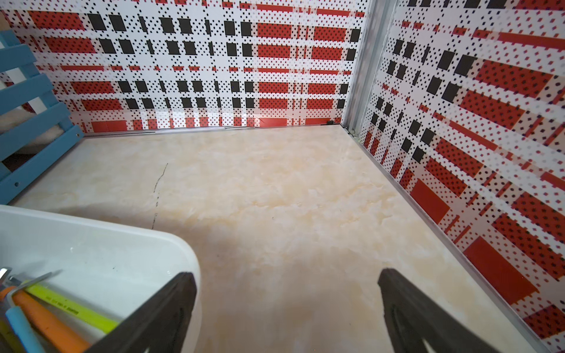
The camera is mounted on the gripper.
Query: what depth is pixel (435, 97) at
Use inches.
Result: 12.7
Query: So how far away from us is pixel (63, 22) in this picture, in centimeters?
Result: 33.8
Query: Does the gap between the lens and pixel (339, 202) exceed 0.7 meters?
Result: Nope
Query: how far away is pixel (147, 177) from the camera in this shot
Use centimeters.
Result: 30.9
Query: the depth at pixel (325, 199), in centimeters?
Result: 29.6
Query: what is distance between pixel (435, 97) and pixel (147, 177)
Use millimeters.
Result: 476
